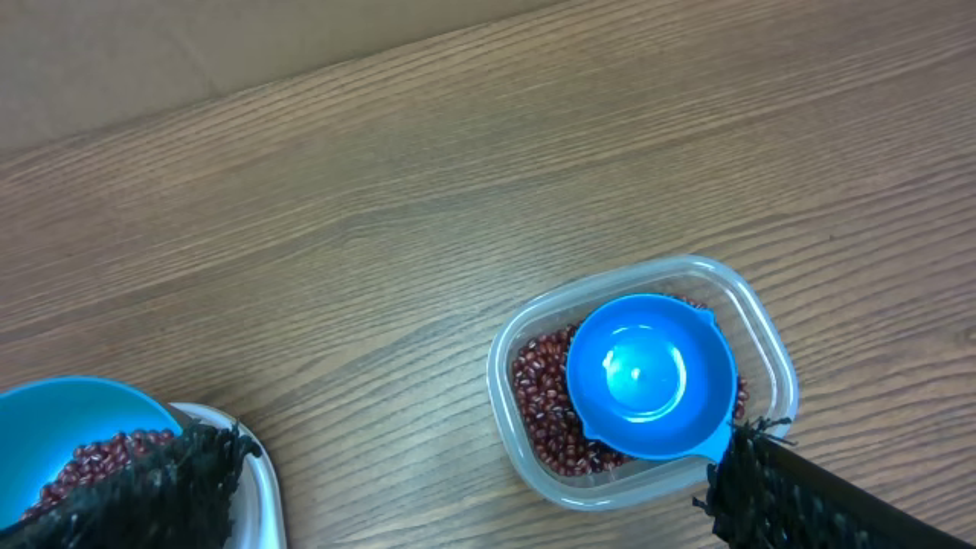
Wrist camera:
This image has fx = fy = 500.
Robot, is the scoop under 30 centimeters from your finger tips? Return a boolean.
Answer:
True
